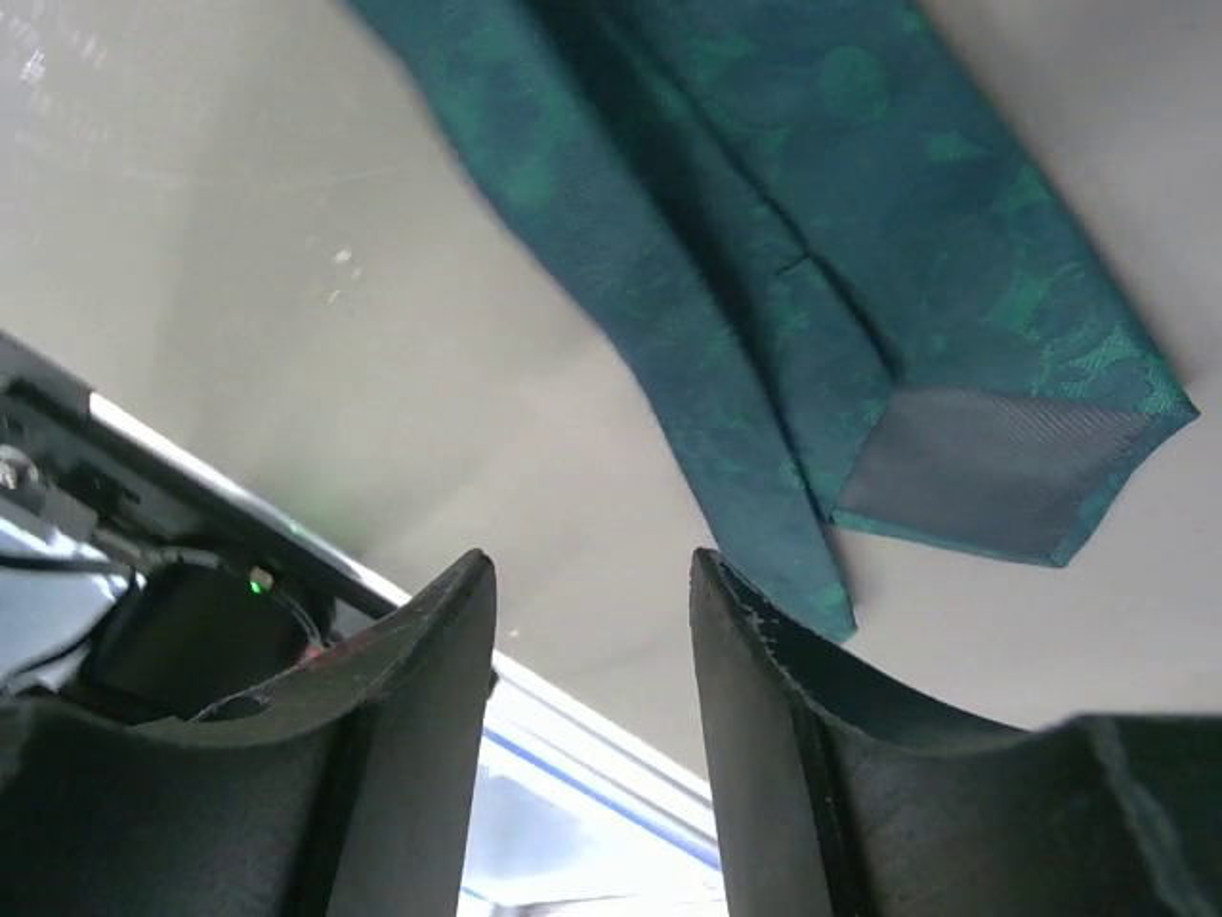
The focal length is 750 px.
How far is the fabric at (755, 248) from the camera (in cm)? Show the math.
True size ≈ 8.2 cm
Edges: (613, 345), (980, 97)
Apparent size = √((980 − 613)² + (345 − 97)²) = 443 px
Depth = focal length × true size / apparent size = 750 × 8.2 / 443 = 13.9 cm
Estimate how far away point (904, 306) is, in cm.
14.4
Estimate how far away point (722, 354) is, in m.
0.16
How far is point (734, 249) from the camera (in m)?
0.15
